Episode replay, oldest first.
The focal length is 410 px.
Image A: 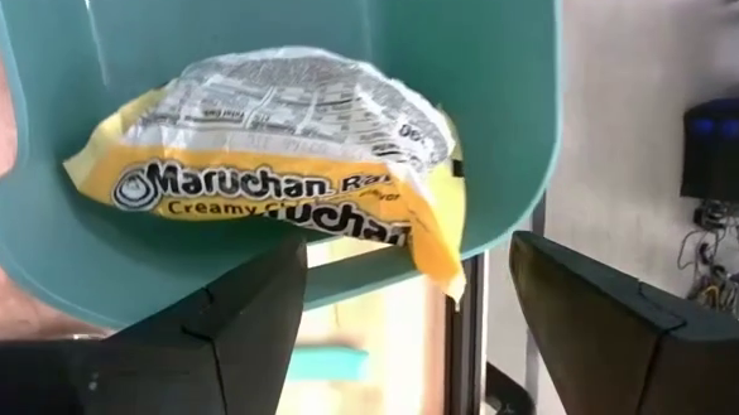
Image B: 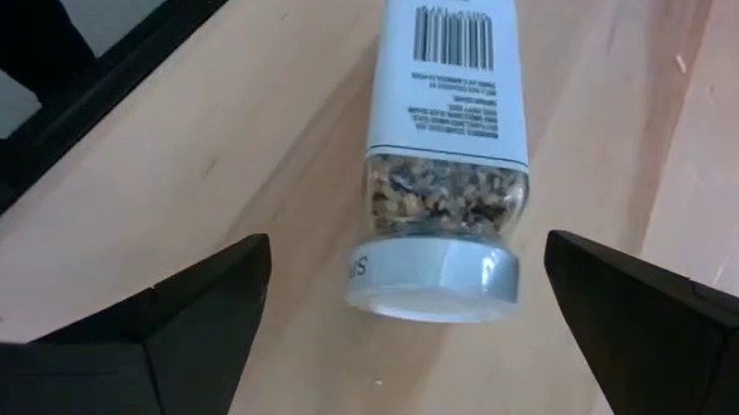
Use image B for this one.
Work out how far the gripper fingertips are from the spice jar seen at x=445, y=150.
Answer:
About 3.0 centimetres
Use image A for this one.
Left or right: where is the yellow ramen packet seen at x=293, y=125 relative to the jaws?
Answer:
Left
